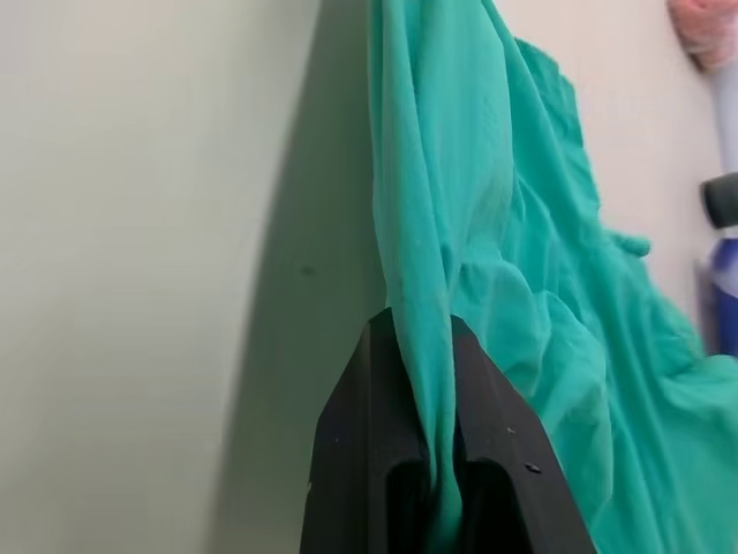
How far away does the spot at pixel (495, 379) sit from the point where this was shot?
2.7 in
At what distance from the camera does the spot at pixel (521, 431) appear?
2.5 in
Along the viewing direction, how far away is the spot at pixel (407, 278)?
2.9 in
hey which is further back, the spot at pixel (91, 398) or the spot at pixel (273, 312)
the spot at pixel (273, 312)
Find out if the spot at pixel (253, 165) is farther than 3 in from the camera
yes
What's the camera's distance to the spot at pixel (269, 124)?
5.3 in
